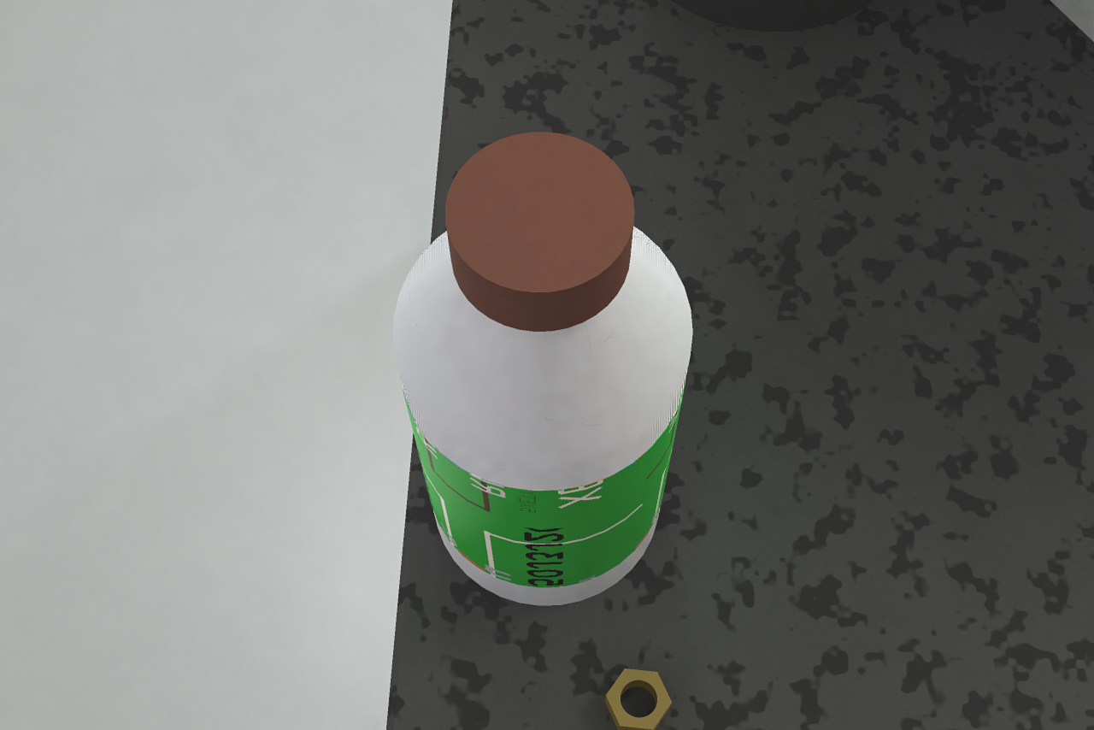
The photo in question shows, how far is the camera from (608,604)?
1.029 ft

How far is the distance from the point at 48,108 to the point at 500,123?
1142 mm

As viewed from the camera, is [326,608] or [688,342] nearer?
[688,342]

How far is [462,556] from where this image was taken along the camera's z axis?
12.00 inches

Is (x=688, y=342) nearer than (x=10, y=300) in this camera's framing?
Yes

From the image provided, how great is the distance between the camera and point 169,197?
133.1cm

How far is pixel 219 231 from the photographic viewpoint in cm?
131.3

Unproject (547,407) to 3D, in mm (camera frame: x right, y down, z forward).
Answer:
(0, 7, 226)

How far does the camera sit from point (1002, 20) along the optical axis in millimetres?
389

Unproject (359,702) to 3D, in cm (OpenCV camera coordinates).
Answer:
(-15.7, 28.1, 110.9)

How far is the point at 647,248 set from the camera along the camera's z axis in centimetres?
24.0

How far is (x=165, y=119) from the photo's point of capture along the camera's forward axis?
1.37 m

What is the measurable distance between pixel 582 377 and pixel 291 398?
1037 mm

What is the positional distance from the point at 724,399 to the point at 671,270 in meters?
0.10

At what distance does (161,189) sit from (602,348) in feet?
3.92

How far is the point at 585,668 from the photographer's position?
307 mm
